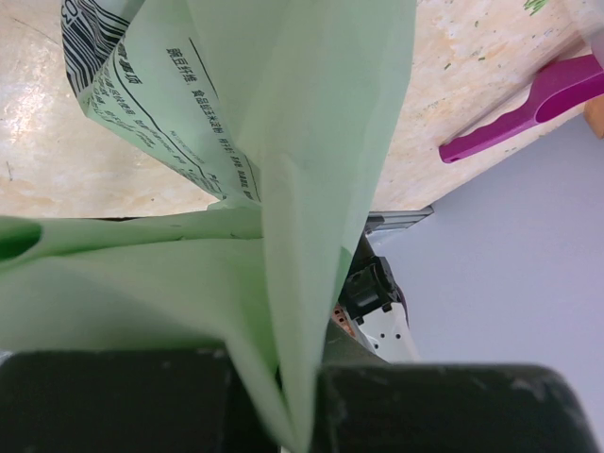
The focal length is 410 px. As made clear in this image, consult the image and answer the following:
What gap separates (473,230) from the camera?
859 mm

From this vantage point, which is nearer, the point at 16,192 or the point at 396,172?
the point at 16,192

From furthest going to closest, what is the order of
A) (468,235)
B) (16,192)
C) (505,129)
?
1. (468,235)
2. (505,129)
3. (16,192)

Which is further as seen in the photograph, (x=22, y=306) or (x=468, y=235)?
(x=468, y=235)

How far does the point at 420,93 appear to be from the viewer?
1.199 feet

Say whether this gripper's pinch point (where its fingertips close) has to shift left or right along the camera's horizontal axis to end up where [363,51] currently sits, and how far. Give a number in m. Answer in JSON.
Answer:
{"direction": "right", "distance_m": 0.020}

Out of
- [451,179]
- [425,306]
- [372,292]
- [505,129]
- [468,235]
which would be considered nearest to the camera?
[505,129]

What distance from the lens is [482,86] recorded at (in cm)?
40.8

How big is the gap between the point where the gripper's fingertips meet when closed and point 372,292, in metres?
0.491

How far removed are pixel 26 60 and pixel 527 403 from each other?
21.6cm

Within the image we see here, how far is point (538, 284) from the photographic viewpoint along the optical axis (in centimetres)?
79.1

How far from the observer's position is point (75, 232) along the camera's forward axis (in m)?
0.078

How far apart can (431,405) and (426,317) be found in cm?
95.4

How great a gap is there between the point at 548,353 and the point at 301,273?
0.883 m

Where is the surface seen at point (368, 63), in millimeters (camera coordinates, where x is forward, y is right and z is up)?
(92, 15, 37)

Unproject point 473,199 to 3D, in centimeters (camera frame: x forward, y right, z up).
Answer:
(85.5, 35.3, 5.6)

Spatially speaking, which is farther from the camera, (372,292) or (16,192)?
(372,292)

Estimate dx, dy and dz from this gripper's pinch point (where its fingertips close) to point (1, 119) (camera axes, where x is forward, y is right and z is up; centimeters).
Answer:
(4.6, -14.4, 7.3)

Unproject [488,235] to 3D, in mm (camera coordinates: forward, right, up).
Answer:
(842, 378, -18)

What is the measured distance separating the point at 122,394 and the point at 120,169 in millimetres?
269

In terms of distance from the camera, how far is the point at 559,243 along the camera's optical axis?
76.6 centimetres

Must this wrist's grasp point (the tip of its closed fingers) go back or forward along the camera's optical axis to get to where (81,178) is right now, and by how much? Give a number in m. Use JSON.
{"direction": "forward", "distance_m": 0.119}

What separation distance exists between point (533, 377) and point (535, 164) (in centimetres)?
86.8

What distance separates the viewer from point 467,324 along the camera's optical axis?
2.877 ft

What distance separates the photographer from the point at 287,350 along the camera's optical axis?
6.6cm

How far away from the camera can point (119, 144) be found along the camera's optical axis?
25.3cm

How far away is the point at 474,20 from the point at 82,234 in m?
0.312
